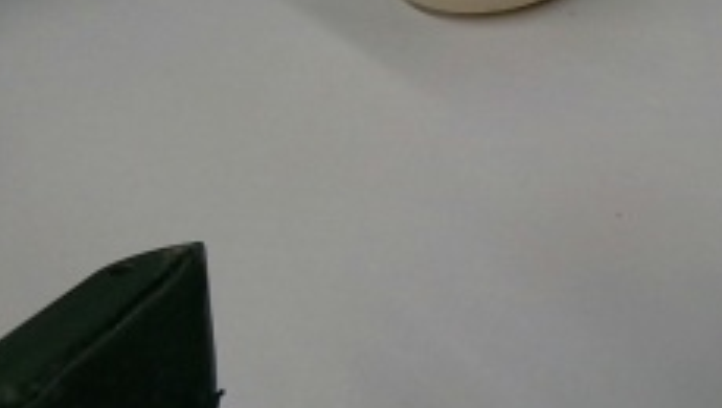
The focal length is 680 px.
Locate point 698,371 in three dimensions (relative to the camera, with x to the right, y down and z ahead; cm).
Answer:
(8.4, 4.2, 15.9)

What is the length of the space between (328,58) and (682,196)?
163 mm

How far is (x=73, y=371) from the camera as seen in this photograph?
6.8 centimetres

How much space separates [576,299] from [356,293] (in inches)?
2.57

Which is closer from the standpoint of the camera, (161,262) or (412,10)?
(161,262)

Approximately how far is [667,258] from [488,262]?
0.171ft

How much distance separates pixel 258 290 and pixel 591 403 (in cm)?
10.7

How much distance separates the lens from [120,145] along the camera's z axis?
0.29 metres

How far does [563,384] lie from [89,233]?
17.6cm

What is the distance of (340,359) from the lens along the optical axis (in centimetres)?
19.3

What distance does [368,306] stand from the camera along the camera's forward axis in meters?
0.20

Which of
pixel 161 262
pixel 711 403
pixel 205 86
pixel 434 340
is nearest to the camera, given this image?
pixel 161 262

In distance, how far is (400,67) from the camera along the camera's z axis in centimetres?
28.2

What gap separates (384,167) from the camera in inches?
9.54

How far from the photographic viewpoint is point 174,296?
0.275 ft

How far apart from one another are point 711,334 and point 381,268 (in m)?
0.10

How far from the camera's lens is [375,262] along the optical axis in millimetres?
214

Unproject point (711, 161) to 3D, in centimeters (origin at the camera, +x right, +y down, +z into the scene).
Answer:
(11.2, -1.4, 20.4)

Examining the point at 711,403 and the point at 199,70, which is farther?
the point at 199,70

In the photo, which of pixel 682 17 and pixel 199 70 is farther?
pixel 199 70

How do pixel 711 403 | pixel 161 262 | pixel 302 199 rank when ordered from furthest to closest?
pixel 302 199
pixel 711 403
pixel 161 262

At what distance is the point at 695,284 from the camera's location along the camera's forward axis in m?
0.18

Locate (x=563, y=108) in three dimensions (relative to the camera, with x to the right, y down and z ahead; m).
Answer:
(0.073, -0.035, 0.239)
